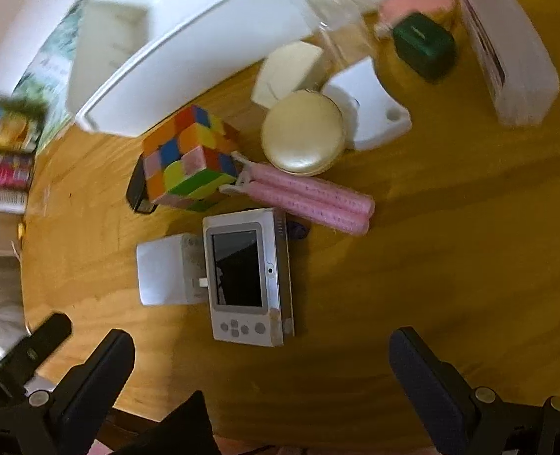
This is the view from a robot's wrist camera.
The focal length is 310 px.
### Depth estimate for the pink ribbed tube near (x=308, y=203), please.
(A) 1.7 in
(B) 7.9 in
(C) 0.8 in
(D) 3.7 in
(B) 7.9 in

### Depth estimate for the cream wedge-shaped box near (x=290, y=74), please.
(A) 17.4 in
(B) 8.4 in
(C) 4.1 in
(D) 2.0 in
(B) 8.4 in

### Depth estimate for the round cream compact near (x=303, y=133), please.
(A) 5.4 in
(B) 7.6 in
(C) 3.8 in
(B) 7.6 in

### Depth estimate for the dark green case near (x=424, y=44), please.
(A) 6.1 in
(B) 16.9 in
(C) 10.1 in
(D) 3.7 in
(A) 6.1 in

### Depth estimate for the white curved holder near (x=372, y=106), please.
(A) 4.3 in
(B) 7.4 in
(B) 7.4 in

